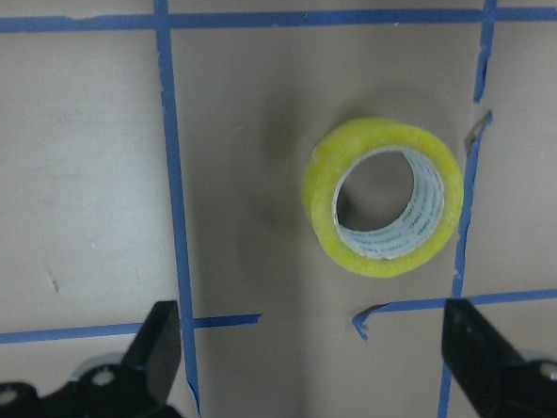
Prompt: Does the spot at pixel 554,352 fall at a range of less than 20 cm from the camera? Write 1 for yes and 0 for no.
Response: 0

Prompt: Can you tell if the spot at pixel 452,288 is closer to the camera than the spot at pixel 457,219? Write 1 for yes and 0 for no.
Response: 0

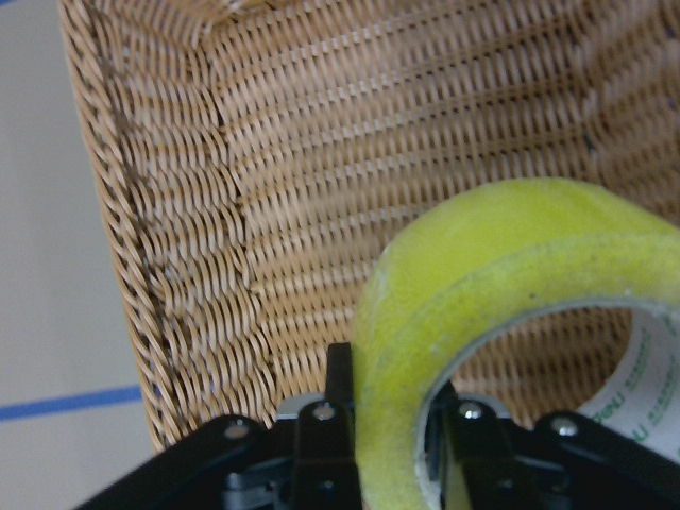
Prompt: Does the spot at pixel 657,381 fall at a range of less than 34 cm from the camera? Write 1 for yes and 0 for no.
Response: 1

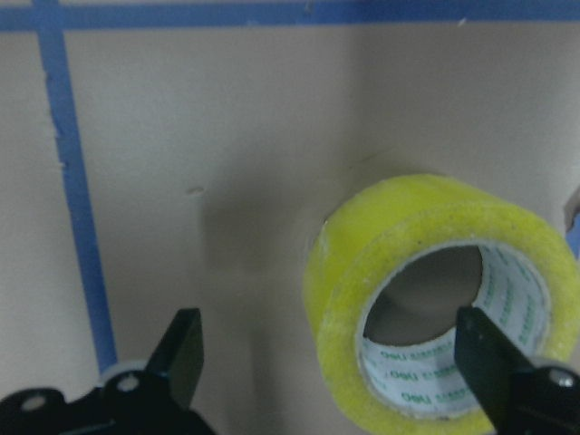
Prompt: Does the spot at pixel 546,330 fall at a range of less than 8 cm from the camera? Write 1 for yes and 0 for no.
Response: 0

